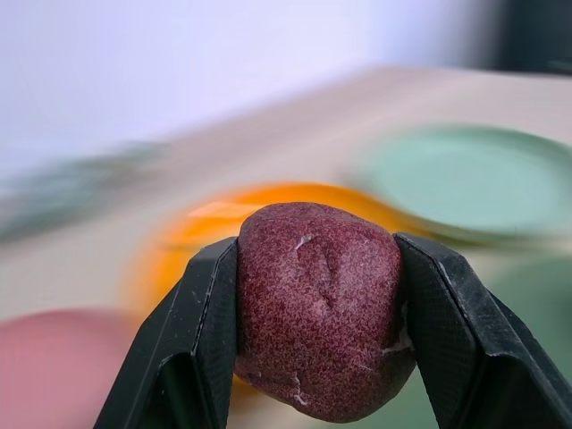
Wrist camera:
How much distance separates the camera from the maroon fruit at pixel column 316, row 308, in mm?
79 mm.

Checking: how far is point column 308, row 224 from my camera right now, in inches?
3.7 in.

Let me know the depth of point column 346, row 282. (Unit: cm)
8.2 cm.

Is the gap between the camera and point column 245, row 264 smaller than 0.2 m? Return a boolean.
True

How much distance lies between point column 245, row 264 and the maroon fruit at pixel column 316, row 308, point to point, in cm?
2.1 cm.

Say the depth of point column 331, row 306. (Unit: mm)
79 mm.

